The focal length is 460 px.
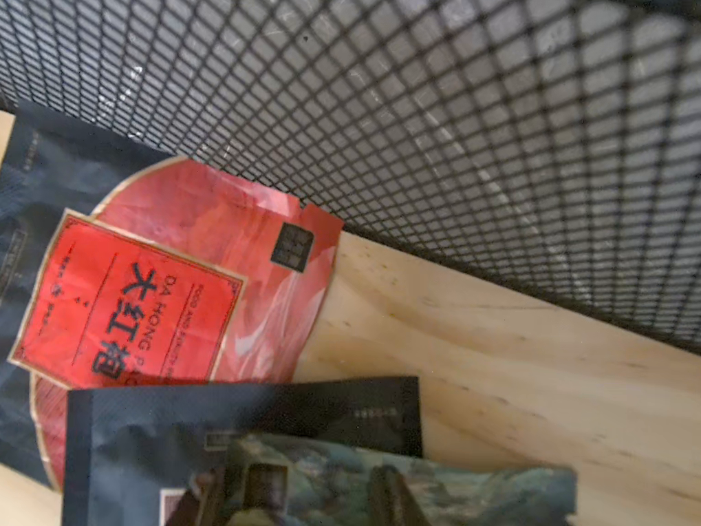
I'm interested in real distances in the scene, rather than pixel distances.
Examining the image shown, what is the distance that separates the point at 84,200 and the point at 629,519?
13.9 centimetres

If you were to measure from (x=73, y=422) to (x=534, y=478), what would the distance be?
0.323 ft

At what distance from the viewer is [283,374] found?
0.354 feet

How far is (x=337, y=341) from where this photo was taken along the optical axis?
0.111m

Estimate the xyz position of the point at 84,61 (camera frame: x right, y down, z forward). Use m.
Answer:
(-0.048, -0.034, 0.076)

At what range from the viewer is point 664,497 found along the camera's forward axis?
11.2 cm

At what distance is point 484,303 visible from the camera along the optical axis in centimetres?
11.4

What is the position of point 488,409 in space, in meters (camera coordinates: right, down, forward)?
(0.030, 0.030, 0.111)

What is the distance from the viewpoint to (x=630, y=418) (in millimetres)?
113

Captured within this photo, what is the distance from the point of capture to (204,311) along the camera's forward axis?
0.346ft

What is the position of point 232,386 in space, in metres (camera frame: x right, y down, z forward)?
(-0.027, 0.026, 0.103)

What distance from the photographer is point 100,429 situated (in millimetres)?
99

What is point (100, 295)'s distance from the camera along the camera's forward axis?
0.104m

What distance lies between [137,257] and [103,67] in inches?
1.72

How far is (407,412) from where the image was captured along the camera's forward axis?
0.109 m

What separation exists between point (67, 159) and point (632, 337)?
0.138m

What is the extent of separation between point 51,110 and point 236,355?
0.240ft

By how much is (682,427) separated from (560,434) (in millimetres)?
26
